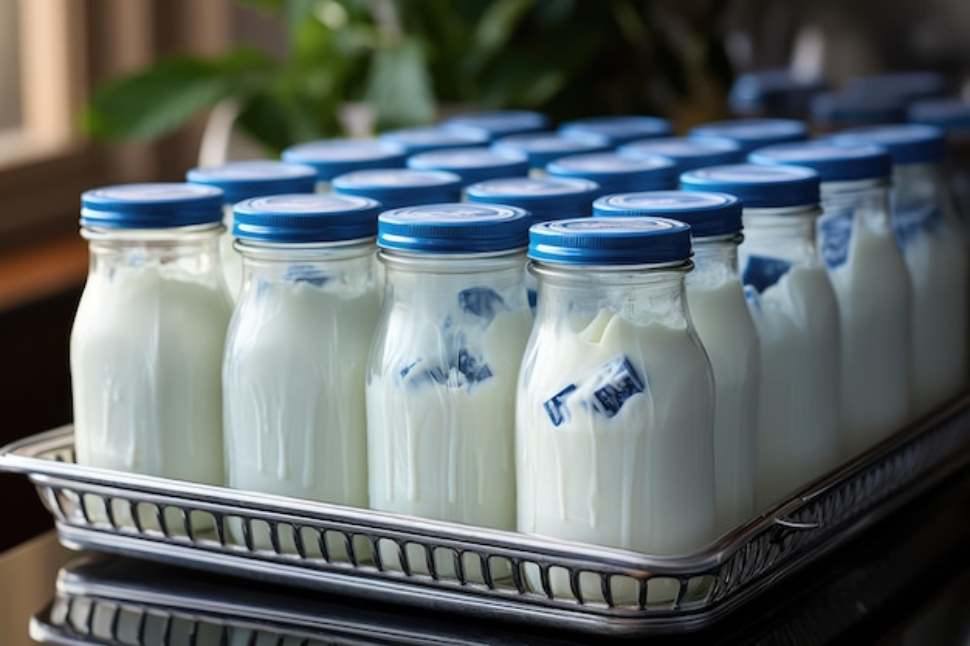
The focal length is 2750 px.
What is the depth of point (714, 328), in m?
0.91
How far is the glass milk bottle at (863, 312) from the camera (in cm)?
101.3
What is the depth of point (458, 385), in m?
0.89
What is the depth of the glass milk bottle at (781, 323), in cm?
95.7
